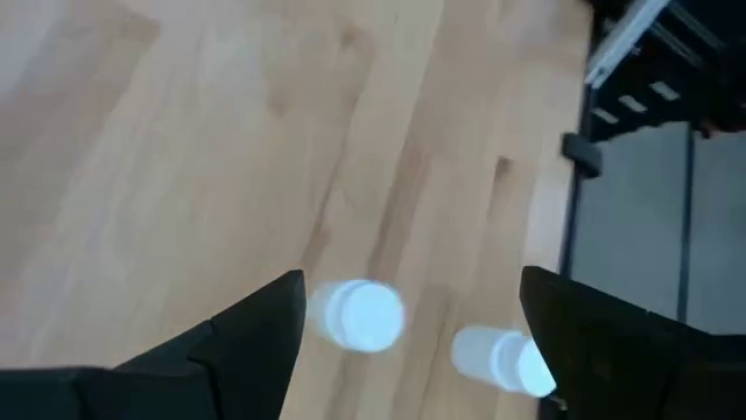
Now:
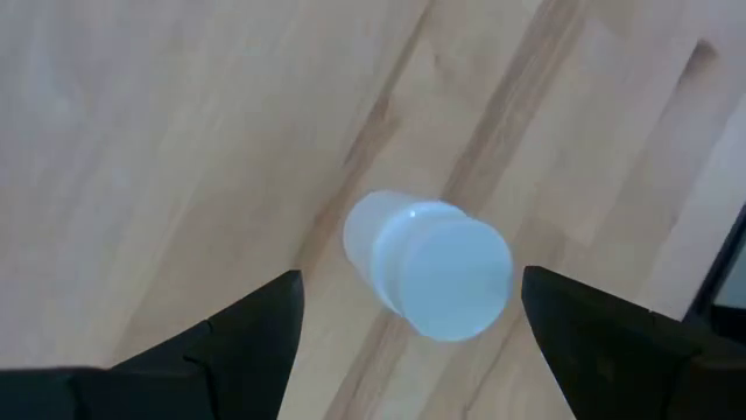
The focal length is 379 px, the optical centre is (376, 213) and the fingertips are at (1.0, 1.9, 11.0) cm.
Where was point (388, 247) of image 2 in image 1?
[336, 307]
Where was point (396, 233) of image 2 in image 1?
[339, 297]
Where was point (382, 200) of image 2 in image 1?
[327, 287]
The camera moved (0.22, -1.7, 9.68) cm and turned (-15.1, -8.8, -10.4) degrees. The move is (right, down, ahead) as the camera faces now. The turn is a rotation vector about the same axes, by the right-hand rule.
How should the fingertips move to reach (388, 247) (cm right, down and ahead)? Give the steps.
Same point in image 1: (336, 307)
Lens distortion: small
With the camera's turn undone = (336, 307) rotated by (15.1, 8.8, 10.4) degrees = (388, 202)
Shift in y = 202 − 247 = -45 px
Pixels from centre = 202 − 213 = -11 px
Depth = (focal length × move down − pixels from centre × move ahead) ÷ shift = (379 × (-1.7) − (-11) × 9.68) ÷ (-45) = (-644.3 − (-106.48)) ÷ (-45) = -537.82 ÷ (-45) = 12.0 cm
Right of the camera = (x − centre x) × depth ÷ focal length = (388 − 376) × 12.0 ÷ 379 = 0.4 cm
Down from the camera = (y − centre y) × depth ÷ focal length = (247 − 213) × 12.0 ÷ 379 = 1.1 cm
From the fingertips = (right, down, depth) − fingertips = (0.4, 1.1, 12.0) − (1.0, 1.9, 11.0) = (-0.6, -0.8, 1.0) cm
Between the fingers? maybe
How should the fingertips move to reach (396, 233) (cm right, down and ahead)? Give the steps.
Same point in image 1: (339, 297)
Lens distortion: small
With the camera's turn undone = (339, 297) rotated by (15.1, 8.8, 10.4) degrees = (392, 193)
Shift in y = 193 − 233 = -40 px
Pixels from centre = 193 − 213 = -20 px
Depth = (focal length × move down − pixels from centre × move ahead) ÷ shift = (379 × (-1.7) − (-20) × 9.68) ÷ (-40) = (-644.3 − (-193.6)) ÷ (-40) = -450.7 ÷ (-40) = 11.3 cm
Right of the camera = (x − centre x) × depth ÷ focal length = (396 − 376) × 11.3 ÷ 379 = 0.6 cm
Down from the camera = (y − centre y) × depth ÷ focal length = (233 − 213) × 11.3 ÷ 379 = 0.6 cm
From the fingertips = (right, down, depth) − fingertips = (0.6, 0.6, 11.3) − (1.0, 1.9, 11.0) = (-0.4, -1.3, 0.3) cm
Between the fingers? maybe
